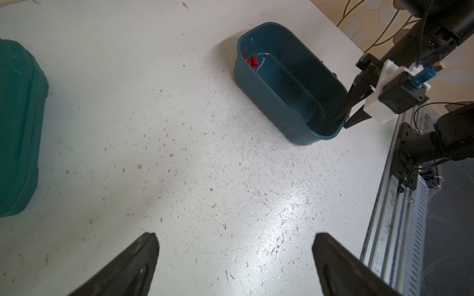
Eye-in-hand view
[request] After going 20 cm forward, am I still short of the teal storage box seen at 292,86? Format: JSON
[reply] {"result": true}
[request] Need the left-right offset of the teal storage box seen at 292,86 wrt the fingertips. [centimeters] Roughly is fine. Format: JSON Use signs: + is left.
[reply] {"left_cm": -13}
